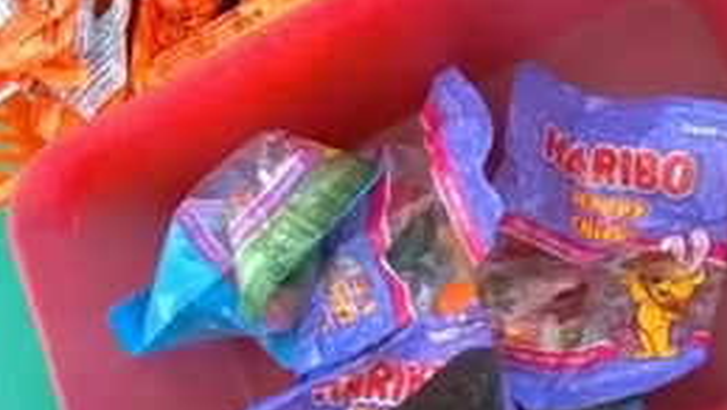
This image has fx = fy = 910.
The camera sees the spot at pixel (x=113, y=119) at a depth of 240 millimeters.
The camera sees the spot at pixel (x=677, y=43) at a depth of 243 millimeters.
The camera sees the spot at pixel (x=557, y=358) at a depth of 221 millimeters.
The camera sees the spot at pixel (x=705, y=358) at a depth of 223 millimeters.
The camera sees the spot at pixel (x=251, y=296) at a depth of 221 millimeters.
